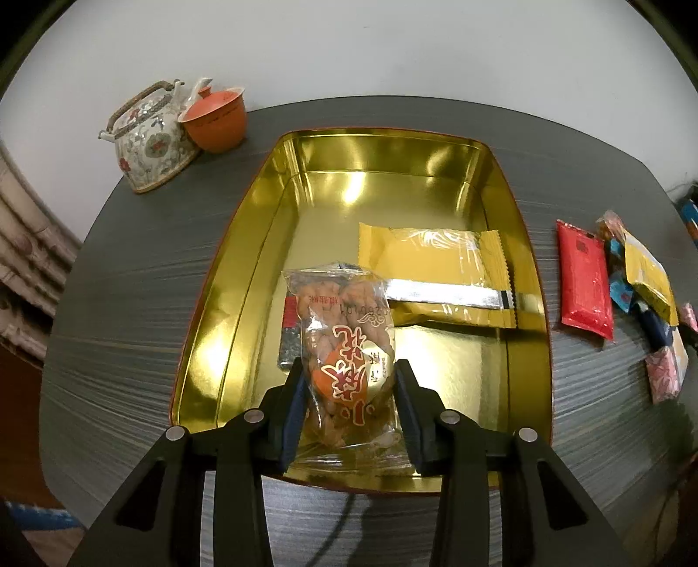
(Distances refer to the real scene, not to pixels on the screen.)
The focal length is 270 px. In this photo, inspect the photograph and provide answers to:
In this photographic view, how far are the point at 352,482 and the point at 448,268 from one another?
127 millimetres

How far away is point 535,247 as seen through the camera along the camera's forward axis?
185 millimetres

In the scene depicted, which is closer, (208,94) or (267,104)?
(208,94)

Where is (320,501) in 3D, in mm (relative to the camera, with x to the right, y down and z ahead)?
(-16, 115, 115)

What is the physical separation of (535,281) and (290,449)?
0.14 m

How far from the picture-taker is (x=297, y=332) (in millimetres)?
133

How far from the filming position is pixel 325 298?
0.12 meters

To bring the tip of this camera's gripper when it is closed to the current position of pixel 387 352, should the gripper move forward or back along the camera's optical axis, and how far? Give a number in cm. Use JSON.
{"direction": "back", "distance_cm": 1.8}

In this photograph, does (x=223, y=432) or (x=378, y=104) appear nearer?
(x=223, y=432)

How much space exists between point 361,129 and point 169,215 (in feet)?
0.71

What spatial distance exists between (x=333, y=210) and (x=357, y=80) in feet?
0.89

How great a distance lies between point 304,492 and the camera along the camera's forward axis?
11.8 centimetres

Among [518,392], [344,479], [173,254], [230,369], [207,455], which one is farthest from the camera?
[173,254]

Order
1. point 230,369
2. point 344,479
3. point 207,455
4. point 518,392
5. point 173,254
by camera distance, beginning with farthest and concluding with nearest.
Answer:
1. point 173,254
2. point 230,369
3. point 518,392
4. point 344,479
5. point 207,455

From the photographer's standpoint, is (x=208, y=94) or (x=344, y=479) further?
(x=208, y=94)

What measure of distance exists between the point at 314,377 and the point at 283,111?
1.257 feet

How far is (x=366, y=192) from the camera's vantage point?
21.5 centimetres

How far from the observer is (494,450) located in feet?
0.21

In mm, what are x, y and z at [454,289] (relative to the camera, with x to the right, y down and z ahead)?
(62, -2, 150)

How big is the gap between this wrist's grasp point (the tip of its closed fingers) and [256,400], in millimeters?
64

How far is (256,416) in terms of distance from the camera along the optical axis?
0.251ft

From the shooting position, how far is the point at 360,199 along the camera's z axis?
211mm

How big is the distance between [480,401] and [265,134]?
360mm

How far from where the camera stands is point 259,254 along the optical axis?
0.18m

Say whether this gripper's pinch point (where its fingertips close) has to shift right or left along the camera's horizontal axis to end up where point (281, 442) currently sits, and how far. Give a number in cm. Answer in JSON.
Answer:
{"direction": "left", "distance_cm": 2.0}

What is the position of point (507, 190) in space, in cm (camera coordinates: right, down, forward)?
(10.6, -6.9, 14.9)

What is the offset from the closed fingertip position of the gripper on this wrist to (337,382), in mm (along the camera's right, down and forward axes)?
(-5, 1, -26)
